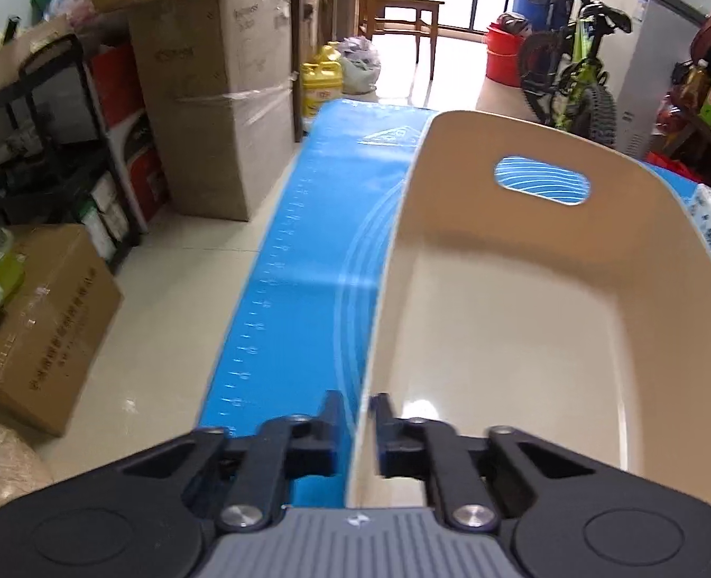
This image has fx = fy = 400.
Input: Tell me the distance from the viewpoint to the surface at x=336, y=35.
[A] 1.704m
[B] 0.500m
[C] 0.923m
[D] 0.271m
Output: [A]
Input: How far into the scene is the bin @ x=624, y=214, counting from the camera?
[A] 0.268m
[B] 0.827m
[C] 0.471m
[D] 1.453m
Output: [A]
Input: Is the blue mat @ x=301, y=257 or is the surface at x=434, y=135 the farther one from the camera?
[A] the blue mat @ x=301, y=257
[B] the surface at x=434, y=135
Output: [A]
